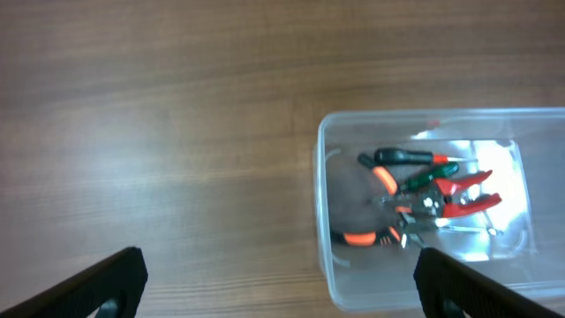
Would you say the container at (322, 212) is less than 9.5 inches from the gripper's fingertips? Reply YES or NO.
YES

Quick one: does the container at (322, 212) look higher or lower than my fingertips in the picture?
higher

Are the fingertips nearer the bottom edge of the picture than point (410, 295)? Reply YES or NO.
NO

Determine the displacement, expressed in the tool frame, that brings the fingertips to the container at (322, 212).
1.5 inches to the right, then 3.6 inches down, then 6.0 inches forward

